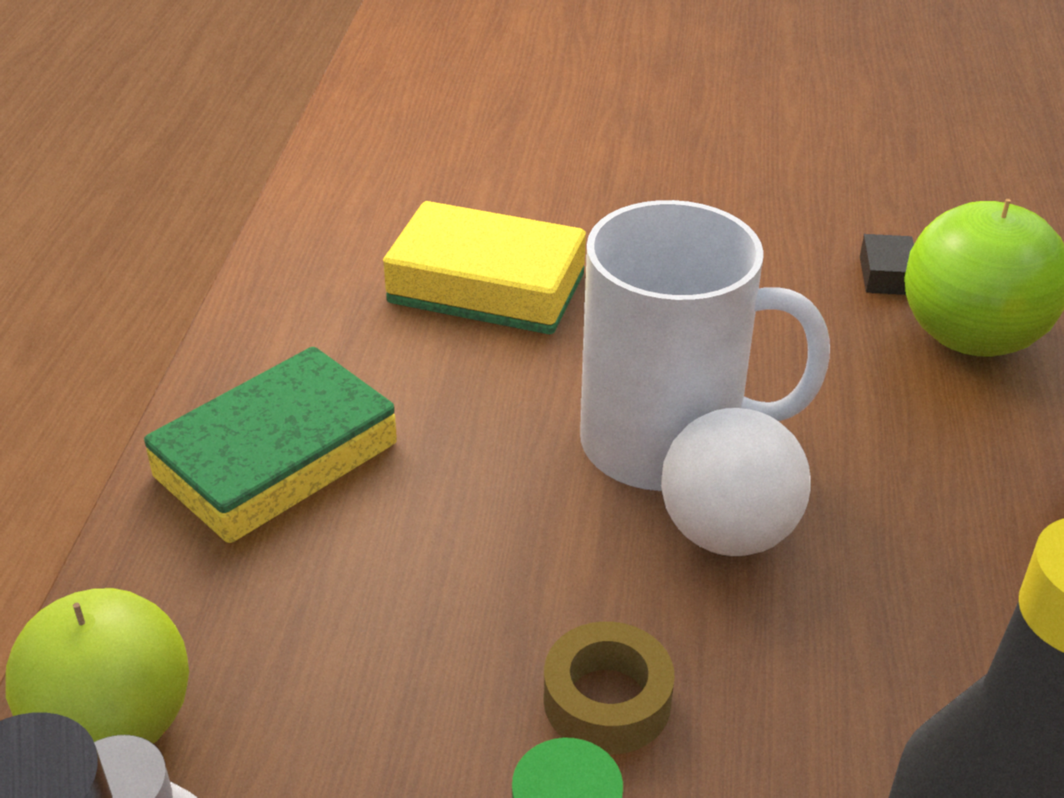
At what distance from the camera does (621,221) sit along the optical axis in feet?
2.108

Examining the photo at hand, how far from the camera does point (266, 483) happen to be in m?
0.629

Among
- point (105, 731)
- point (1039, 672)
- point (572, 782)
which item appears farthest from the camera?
point (105, 731)

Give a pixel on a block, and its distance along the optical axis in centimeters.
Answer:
[885, 262], 78.1 centimeters

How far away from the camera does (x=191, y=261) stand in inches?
77.42

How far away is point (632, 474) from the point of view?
2.163 feet

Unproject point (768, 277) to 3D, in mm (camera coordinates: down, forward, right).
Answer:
(-71, 797, 138)

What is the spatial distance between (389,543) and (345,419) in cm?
6.8

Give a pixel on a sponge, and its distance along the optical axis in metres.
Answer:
(270, 442), 0.648 metres

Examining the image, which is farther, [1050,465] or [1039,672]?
[1050,465]

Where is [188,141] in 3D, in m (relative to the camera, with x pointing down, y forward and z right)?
(-0.419, 2.226, -0.559)

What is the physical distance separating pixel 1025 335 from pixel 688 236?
19.2cm

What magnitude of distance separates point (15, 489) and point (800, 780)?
1.286 m

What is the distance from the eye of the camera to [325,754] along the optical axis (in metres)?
0.546

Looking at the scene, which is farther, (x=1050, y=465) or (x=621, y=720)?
(x=1050, y=465)

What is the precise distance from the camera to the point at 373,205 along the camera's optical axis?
0.855 meters

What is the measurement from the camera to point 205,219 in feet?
6.725

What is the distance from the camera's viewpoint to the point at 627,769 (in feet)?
1.777

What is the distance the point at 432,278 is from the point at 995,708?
0.469 m
